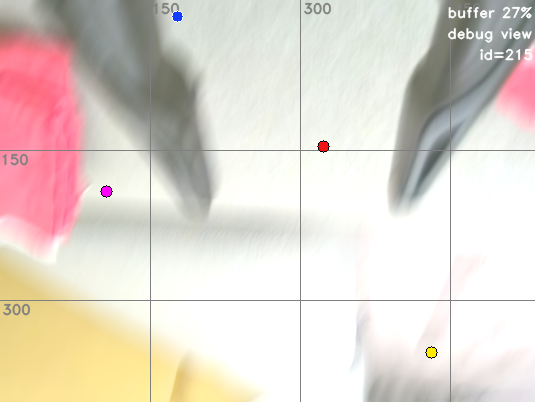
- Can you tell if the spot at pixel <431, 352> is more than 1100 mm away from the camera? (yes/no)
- yes
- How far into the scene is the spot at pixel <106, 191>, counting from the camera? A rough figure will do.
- approximately 418 mm
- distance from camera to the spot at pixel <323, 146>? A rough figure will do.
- approximately 287 mm
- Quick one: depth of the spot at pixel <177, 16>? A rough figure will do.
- approximately 219 mm
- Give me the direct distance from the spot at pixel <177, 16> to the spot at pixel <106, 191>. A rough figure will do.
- approximately 236 mm
